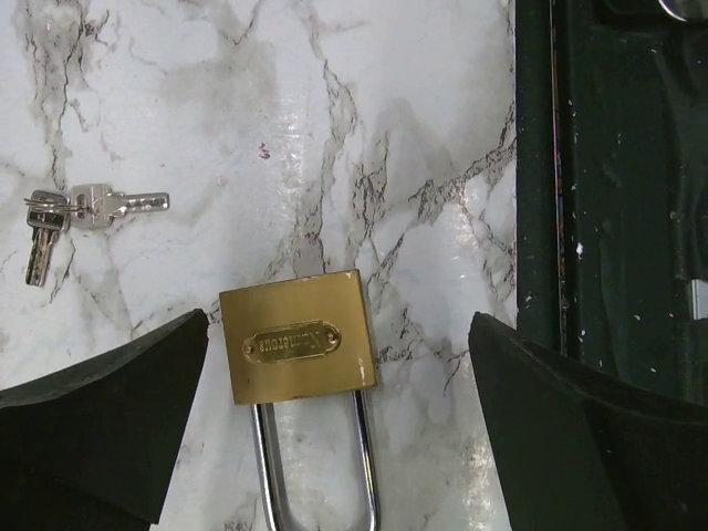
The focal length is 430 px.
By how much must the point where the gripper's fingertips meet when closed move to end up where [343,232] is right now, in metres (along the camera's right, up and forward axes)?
(0.001, 0.035, 0.033)

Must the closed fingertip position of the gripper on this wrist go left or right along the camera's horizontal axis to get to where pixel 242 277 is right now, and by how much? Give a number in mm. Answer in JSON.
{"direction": "left", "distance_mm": 41}

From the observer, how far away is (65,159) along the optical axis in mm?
186

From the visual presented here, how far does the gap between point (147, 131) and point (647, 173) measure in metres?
0.215

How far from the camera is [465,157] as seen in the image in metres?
0.183

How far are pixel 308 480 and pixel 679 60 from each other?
9.28 inches

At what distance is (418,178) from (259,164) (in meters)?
0.068

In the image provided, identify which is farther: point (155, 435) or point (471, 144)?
point (471, 144)

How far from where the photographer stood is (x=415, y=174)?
0.183 m

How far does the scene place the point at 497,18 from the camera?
187mm

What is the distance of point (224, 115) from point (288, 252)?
66 millimetres

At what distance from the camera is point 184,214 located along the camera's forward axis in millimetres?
183

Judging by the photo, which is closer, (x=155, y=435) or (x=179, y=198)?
(x=155, y=435)

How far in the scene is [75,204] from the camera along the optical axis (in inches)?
7.21

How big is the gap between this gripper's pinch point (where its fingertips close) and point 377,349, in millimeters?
36

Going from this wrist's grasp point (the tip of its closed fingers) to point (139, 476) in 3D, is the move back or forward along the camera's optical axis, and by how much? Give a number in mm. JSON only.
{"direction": "back", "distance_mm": 46}

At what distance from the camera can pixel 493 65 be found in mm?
186

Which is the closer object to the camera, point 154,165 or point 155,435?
point 155,435

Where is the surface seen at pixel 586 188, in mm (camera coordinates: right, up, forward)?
(97, 35, 182)

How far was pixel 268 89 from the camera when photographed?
0.186 meters

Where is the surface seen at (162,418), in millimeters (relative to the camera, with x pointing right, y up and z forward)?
(-52, -40, 115)

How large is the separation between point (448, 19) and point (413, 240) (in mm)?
99

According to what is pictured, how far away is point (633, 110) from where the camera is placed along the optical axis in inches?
7.22

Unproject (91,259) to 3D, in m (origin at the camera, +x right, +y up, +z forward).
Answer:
(-0.113, 0.005, 0.183)

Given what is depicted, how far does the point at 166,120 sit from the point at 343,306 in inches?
4.43
